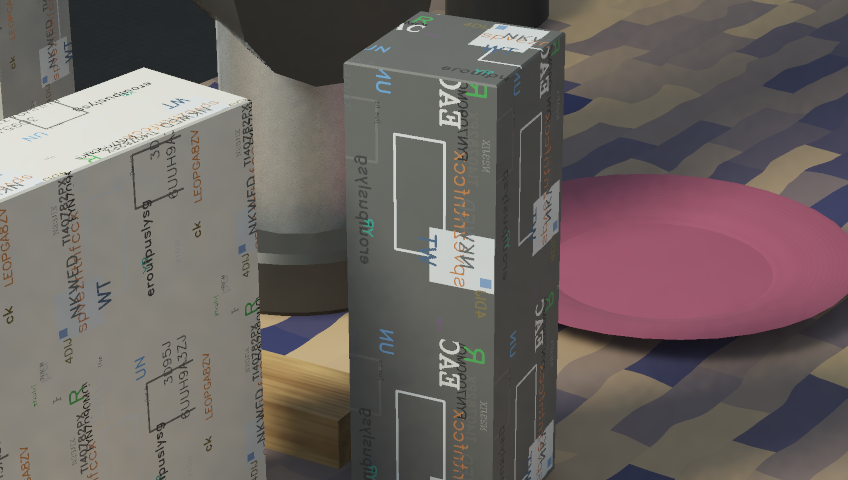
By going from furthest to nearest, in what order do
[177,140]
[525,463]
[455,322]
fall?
[525,463] → [455,322] → [177,140]

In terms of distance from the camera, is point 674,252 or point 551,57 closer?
point 551,57

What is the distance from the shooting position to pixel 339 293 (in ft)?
3.619

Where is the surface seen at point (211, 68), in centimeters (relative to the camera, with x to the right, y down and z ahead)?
(-33.7, -27.2, 340.4)

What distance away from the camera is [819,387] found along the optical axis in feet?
3.400

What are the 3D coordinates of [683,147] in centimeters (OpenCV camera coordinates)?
(15.9, -5.7, 131.9)

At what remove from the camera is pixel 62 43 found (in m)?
1.185

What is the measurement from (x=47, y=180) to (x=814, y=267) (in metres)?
0.499

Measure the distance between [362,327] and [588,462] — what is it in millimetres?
142

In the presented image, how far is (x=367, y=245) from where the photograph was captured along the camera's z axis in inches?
34.53

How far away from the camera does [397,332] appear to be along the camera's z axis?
887mm

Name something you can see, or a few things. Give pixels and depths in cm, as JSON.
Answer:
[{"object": "box", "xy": [454, 249], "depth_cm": 86.0}]

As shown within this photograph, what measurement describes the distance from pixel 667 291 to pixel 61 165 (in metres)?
0.431

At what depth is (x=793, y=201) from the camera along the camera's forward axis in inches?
47.39

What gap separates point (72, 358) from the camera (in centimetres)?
80.6

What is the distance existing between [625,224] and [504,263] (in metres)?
0.350

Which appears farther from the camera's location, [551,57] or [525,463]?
[525,463]

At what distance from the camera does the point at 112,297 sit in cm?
81.4
